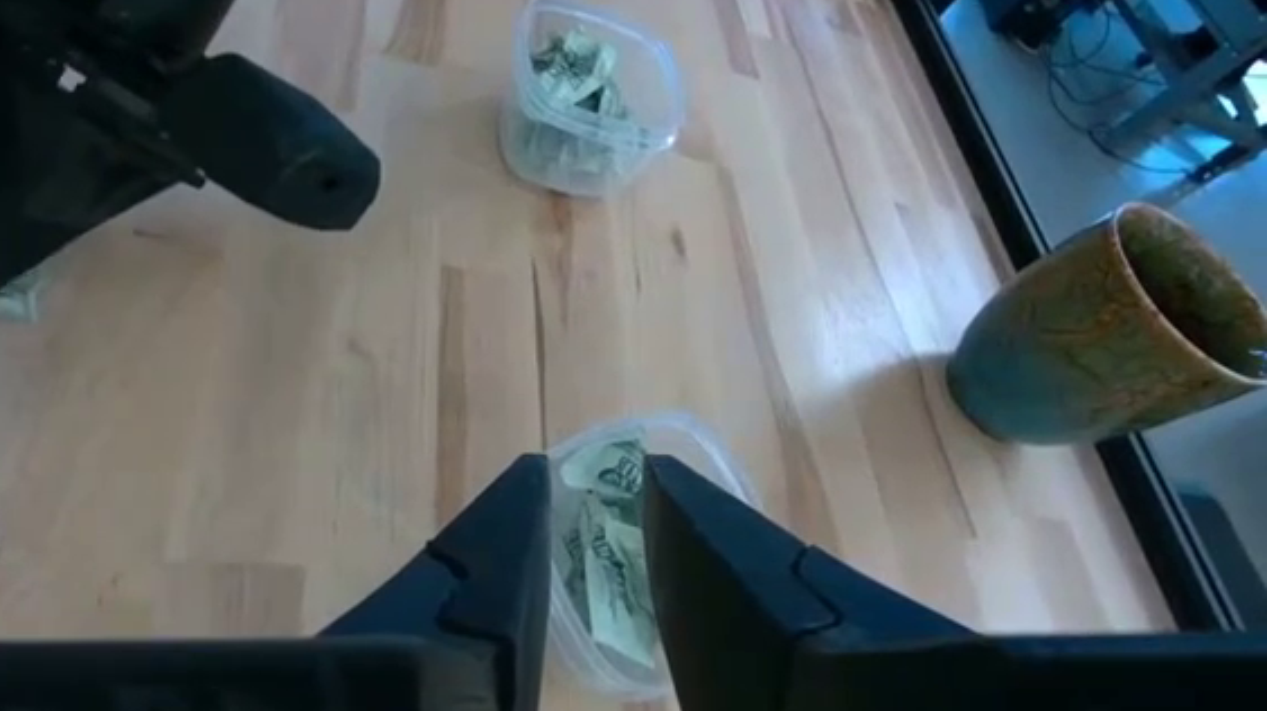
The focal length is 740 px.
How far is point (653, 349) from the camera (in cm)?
34.2
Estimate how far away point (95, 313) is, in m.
0.26
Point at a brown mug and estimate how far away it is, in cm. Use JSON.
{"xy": [1115, 340], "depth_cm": 31.8}
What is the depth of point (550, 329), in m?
0.33
